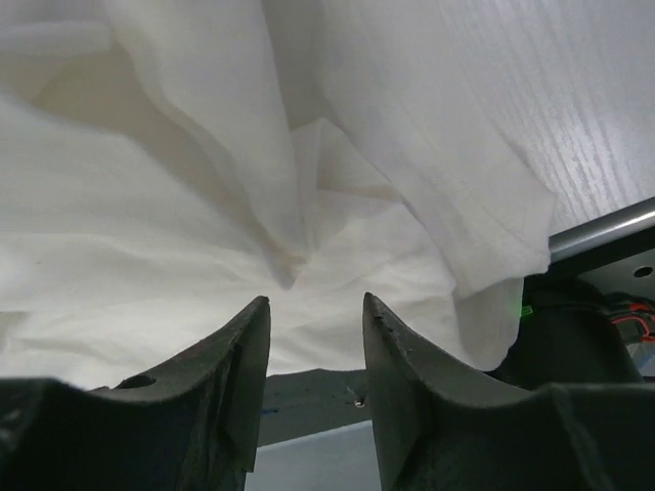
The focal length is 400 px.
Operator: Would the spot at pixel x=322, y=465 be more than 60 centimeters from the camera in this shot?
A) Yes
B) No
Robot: B
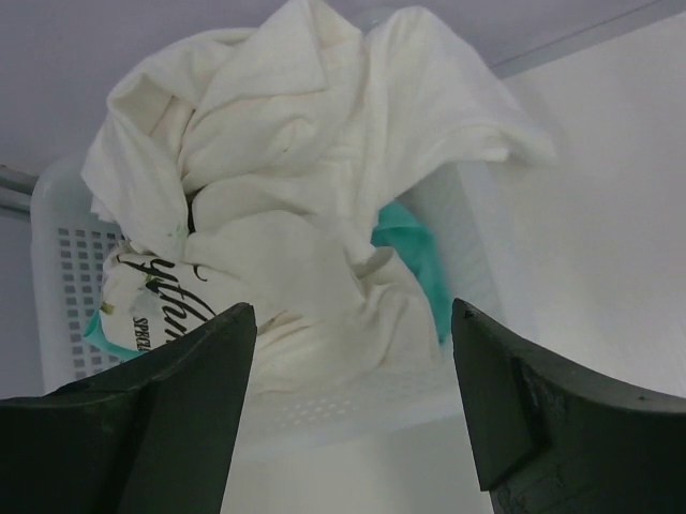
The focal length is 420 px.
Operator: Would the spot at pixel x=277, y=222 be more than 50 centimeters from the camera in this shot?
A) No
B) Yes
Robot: A
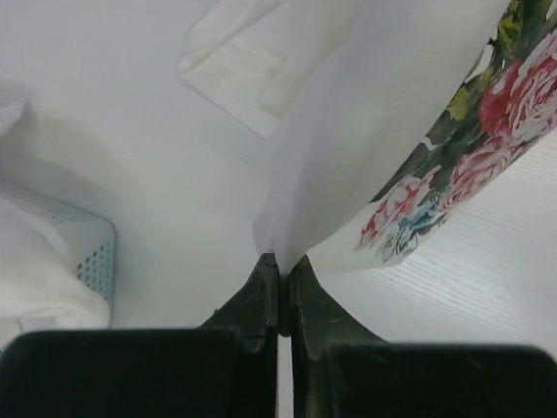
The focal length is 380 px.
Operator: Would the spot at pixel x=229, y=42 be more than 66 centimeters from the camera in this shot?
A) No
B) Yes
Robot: A
